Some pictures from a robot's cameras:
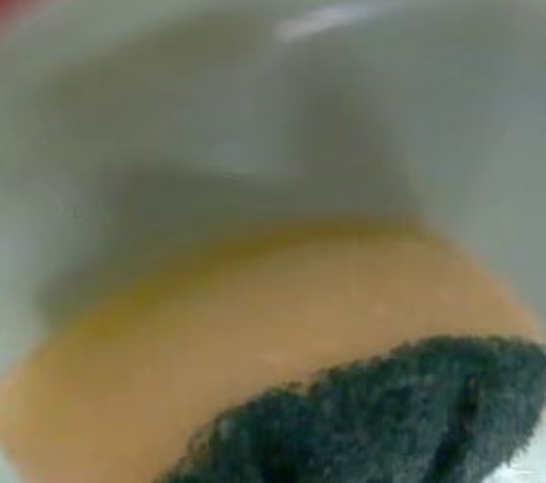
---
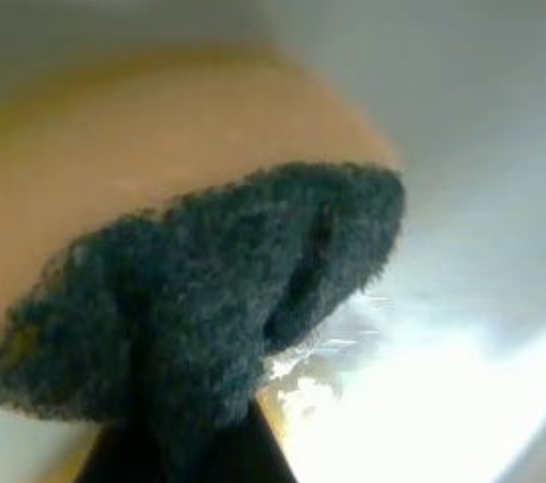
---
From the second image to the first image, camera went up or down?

Up

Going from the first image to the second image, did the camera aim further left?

No

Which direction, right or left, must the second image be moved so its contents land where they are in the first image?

Right

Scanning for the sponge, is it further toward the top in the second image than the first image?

Yes

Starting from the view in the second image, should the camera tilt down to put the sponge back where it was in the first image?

No

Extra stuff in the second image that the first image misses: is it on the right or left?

Right

